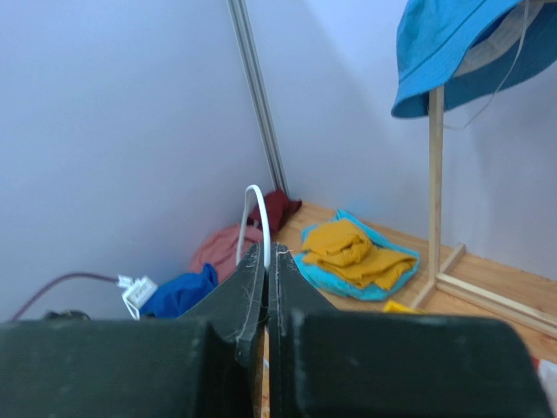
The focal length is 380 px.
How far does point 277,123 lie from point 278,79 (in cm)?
13.8

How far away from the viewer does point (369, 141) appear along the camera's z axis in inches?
35.59

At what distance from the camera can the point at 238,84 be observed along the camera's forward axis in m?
1.028

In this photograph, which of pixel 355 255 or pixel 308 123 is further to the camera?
pixel 308 123

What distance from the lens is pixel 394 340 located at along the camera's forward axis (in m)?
0.033

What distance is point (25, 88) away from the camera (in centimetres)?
68.1

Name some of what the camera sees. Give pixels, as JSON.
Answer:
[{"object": "white cable", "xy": [252, 187]}]

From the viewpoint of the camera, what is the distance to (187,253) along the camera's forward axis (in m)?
1.041

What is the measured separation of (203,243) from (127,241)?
226 mm

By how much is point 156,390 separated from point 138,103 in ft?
2.969

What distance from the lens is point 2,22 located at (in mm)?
635

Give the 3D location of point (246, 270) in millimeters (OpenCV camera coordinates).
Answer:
(-10, 18, 109)

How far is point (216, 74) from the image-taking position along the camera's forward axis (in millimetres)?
969

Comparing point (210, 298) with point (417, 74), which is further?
point (417, 74)

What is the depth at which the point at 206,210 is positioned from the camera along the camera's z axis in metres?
1.052

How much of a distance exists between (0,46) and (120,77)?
219 millimetres

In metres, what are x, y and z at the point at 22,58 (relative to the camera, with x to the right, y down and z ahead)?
(-0.474, -0.278, 0.667)

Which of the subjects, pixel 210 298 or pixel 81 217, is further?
pixel 81 217
